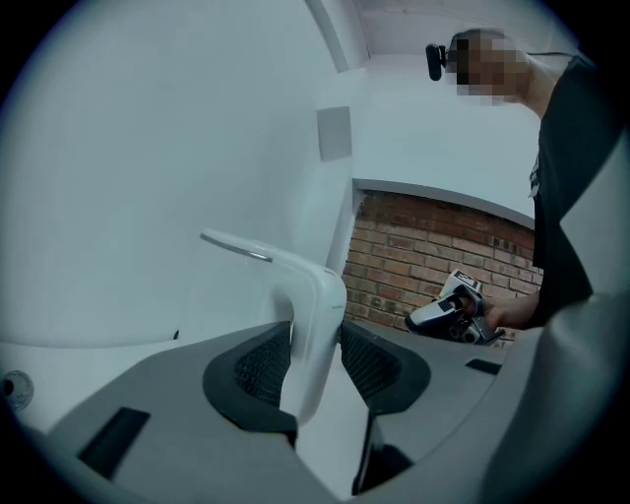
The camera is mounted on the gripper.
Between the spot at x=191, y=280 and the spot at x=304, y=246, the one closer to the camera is the spot at x=191, y=280.
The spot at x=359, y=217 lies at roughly 690 millimetres from the camera.
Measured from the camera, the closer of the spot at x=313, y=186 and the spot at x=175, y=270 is the spot at x=175, y=270.
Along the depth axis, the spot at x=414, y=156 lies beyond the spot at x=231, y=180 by 205 millimetres.
